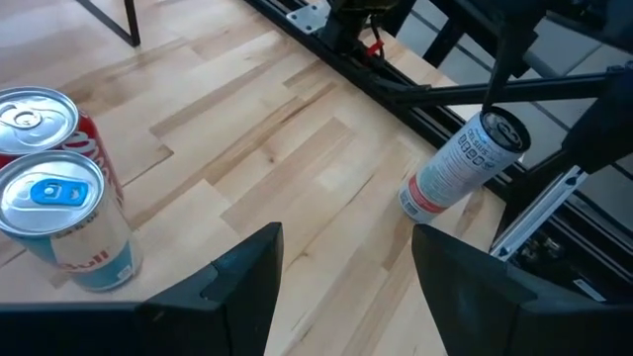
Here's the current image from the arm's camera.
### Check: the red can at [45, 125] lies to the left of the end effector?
Yes.

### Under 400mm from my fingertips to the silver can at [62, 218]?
Yes.

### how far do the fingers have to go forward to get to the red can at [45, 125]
10.2cm.

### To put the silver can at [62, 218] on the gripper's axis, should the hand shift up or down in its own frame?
Down.

